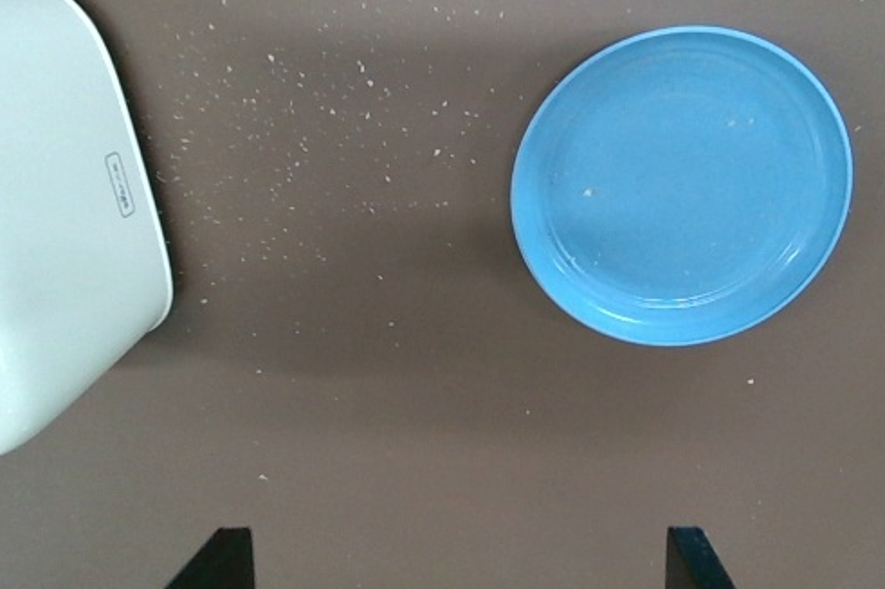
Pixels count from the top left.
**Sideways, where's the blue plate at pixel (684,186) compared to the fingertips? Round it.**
12 cm right

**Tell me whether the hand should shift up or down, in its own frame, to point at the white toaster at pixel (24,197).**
Up

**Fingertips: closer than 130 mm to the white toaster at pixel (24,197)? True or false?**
False

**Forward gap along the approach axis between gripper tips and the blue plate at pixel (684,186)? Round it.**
27 cm

